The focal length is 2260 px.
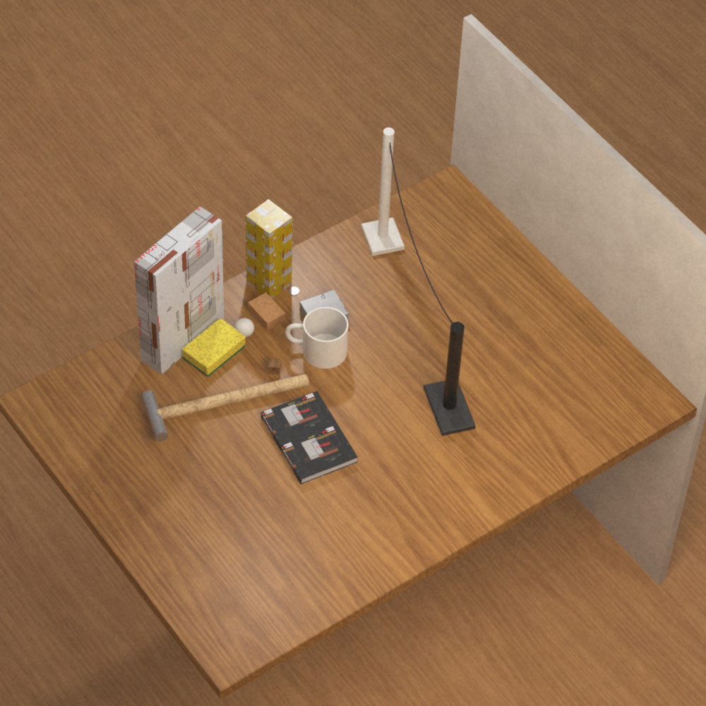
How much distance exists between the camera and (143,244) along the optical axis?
5658mm

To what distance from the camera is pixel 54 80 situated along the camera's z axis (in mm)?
6013

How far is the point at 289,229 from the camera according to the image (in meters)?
4.601

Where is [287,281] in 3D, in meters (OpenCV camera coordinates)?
(-0.137, -0.150, 4.726)

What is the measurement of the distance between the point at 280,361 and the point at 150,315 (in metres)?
0.299

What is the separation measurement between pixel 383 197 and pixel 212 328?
0.456m

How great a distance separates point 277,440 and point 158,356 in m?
0.301

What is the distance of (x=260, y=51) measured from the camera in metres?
6.105

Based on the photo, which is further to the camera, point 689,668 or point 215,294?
point 689,668

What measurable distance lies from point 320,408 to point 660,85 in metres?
1.967

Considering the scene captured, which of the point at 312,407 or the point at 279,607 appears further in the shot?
the point at 312,407

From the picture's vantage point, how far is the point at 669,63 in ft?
20.077

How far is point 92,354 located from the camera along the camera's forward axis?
15.139 ft

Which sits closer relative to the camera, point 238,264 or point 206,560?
point 206,560

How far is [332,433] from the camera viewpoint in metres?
4.484

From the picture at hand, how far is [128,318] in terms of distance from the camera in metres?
5.507

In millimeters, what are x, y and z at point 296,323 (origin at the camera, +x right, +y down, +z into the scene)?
(-114, -59, 4581)
